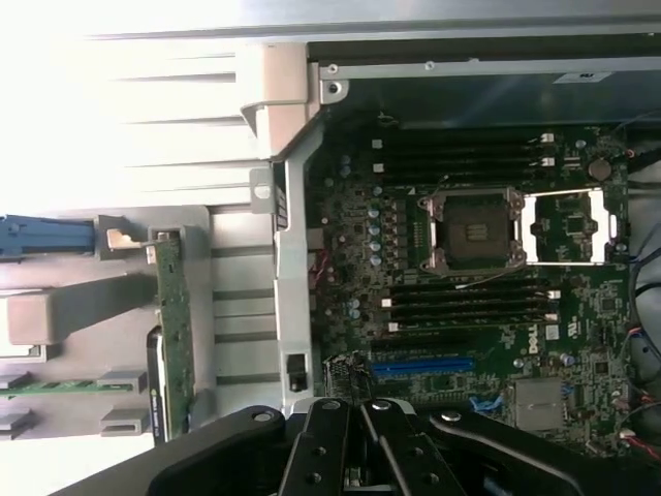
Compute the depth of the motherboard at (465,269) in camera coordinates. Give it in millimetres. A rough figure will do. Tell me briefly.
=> Roughly 361 mm from the viewpoint.
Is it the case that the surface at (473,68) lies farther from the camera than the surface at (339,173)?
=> Nope
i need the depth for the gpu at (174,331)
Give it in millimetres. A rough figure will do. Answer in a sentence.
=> The depth is 311 mm.
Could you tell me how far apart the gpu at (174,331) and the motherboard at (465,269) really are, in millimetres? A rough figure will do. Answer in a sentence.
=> The distance is about 249 mm.
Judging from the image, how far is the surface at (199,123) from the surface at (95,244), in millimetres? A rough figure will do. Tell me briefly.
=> About 139 mm apart.
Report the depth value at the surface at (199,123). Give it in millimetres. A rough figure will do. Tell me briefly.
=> Maybe 369 mm.
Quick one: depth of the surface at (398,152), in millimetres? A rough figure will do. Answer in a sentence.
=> It's about 352 mm away.
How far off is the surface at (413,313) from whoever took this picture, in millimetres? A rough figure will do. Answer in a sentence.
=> The depth is 358 mm.
